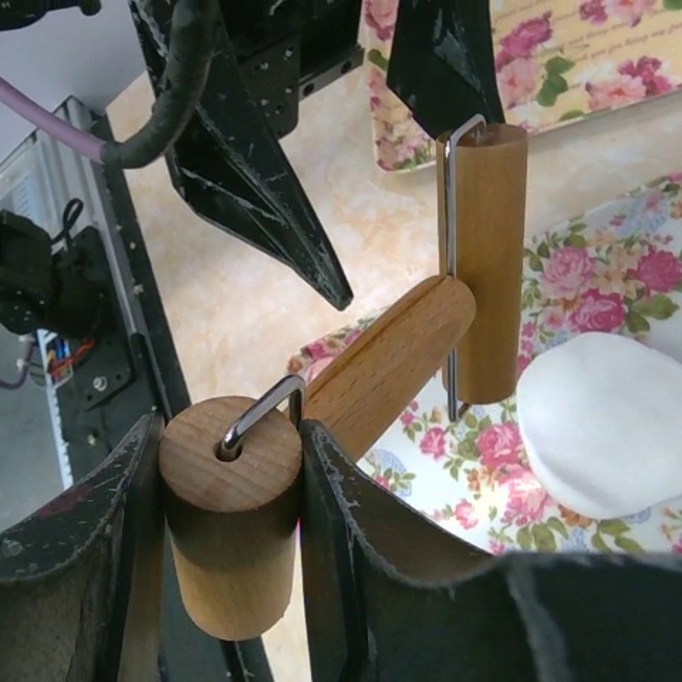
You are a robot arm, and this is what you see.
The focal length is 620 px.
Query: With view-space z negative in front of the camera, would the wooden roller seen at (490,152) or the dumpling wrapper have a z of smaller magnitude? Answer the dumpling wrapper or the wooden roller.
Result: The wooden roller
Query: Were the two exactly the same model, which would appear tinier in this gripper's view, the dumpling wrapper or the wooden roller?
Result: The dumpling wrapper
Query: Is the right half of the image free of the wooden roller?
Result: No
Query: Slicing the image top to bottom at a point between the dumpling wrapper and the wooden roller, would the dumpling wrapper be in the left or right half?
Result: Right
